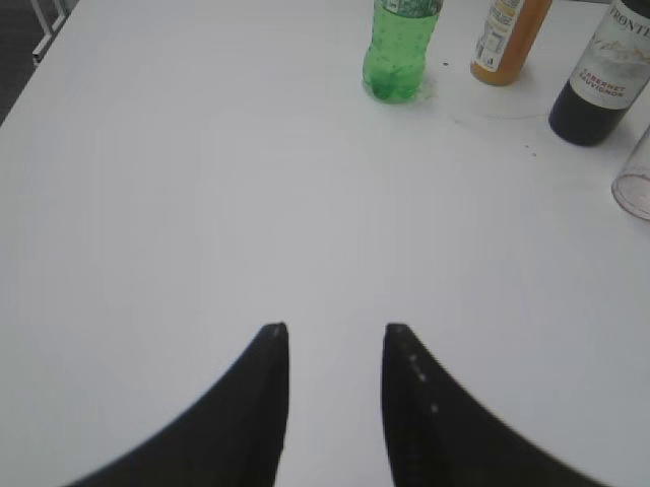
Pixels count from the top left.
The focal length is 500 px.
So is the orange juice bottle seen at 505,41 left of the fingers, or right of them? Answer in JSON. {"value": "right"}
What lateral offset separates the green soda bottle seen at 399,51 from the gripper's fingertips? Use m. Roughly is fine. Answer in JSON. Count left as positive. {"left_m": -0.06}
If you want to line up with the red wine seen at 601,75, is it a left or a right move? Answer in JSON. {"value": "right"}
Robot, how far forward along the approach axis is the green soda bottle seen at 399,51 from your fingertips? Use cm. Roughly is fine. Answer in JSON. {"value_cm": 36}
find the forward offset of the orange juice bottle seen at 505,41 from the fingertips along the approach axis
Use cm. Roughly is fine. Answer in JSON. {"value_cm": 39}
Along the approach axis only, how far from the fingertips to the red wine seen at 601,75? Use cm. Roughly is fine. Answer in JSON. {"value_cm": 31}
